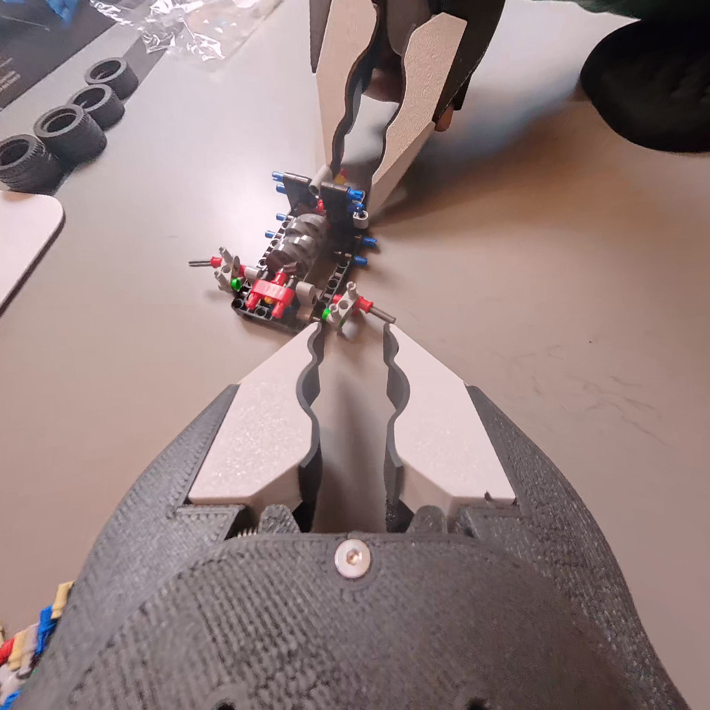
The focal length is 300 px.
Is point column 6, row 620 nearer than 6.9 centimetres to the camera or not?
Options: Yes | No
No
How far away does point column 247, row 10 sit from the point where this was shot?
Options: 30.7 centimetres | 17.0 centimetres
30.7 centimetres
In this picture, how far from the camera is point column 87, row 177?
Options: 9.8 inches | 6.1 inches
9.8 inches
